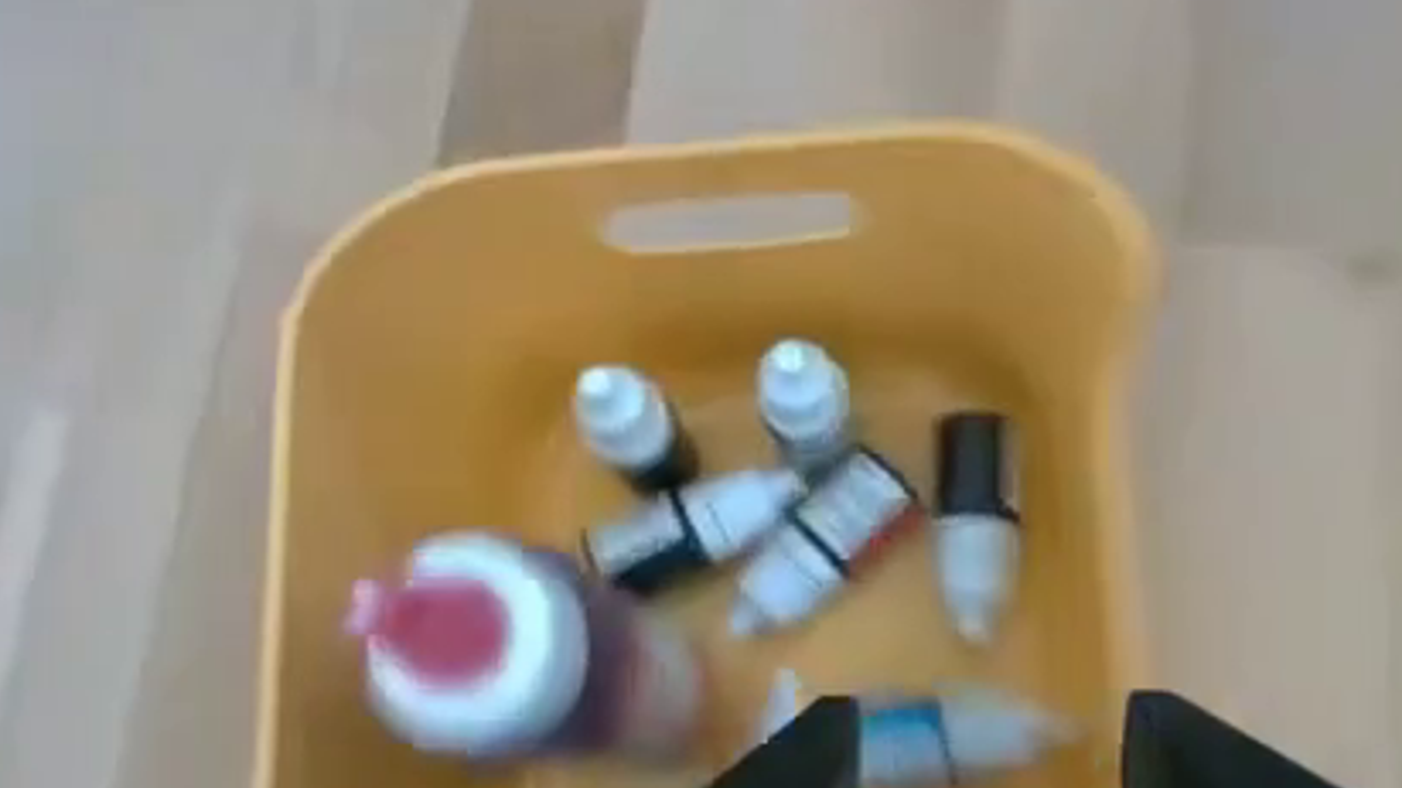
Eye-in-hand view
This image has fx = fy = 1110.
Q: Edge to edge, how wide is the white cap at (475, 629), in centimetres?
A: Somewhere near 2.6 cm.
Q: Which one is more distant from the lens: the orange tray at (967, 298) or the white cap at (475, 629)?
A: The orange tray is the more distant one.
